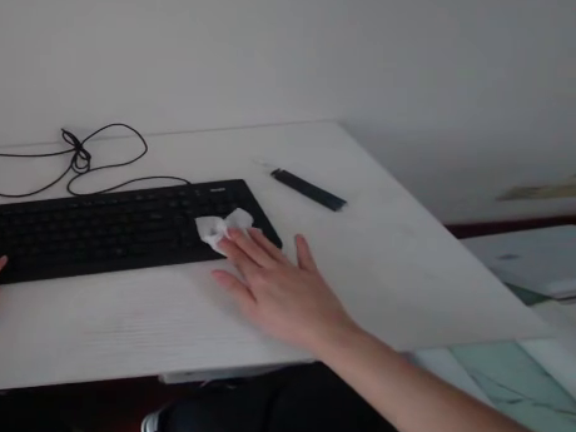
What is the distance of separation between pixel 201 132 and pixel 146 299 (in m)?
0.398

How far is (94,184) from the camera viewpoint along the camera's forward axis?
20.92 inches

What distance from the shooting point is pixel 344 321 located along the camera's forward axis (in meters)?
0.454

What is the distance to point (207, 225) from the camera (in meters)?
0.511

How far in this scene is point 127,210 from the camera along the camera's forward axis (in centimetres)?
50.4

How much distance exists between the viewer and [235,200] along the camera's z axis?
57.1 cm

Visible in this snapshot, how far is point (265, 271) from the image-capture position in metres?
0.475

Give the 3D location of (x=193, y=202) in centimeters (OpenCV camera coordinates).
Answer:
(-11.5, -1.9, 54.3)

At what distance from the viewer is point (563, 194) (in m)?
1.365

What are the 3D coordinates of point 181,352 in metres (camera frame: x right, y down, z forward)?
(-0.108, 0.190, 0.444)

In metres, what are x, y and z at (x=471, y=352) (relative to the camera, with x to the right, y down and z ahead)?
(0.240, 0.262, 0.851)

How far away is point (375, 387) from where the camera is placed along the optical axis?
16.72 inches

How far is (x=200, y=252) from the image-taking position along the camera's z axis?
0.503 meters
